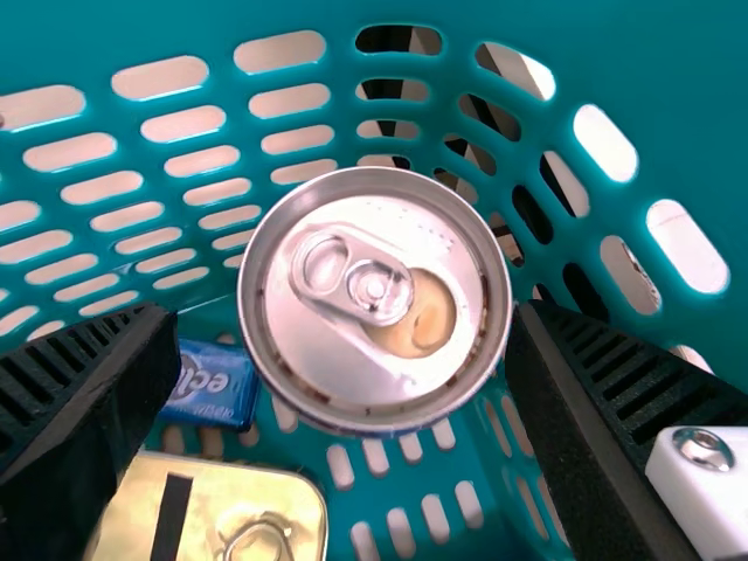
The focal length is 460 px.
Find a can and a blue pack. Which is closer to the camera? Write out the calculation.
Can: at (375, 291), depth ≈ 9.6 cm
Blue pack: at (214, 394), depth ≈ 20.7 cm
Depths: 9.6 < 20.7
Closer: can
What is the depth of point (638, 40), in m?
0.090
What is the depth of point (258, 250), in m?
0.100
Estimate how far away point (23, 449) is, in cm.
6.8
